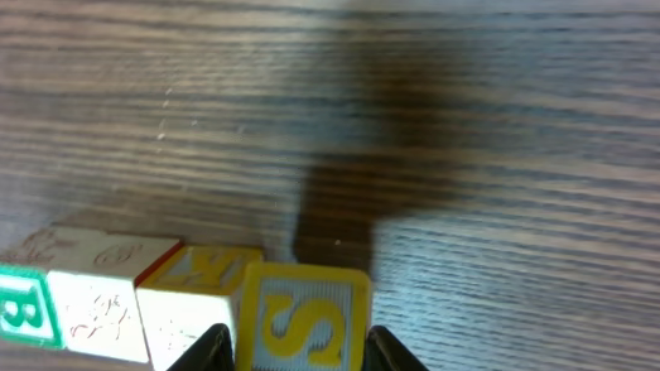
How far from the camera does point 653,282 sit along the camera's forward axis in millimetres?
115

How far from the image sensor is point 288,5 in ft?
0.360

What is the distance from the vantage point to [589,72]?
103 millimetres

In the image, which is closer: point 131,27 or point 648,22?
point 648,22

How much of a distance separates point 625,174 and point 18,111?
0.613ft

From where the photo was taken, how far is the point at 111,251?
128 mm

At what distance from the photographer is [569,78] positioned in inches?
4.10

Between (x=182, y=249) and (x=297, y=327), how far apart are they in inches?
2.32

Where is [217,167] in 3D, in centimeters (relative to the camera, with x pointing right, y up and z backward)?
(-3.6, 0.6, -12.8)

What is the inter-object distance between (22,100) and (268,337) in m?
0.120

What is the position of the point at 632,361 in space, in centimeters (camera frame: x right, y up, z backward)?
(8.7, -5.1, -12.3)

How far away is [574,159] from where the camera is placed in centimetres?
10.9

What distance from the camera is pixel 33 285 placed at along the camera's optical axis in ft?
0.386

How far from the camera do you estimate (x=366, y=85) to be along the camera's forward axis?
0.113 m

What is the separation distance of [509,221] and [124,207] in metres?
0.124

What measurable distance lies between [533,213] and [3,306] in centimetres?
16.4

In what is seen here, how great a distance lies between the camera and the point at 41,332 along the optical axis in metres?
0.123

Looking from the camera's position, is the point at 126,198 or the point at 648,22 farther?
the point at 126,198

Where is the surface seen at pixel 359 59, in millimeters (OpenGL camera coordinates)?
(7, 33, -111)

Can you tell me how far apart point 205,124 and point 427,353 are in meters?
0.103

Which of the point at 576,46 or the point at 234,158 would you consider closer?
the point at 576,46
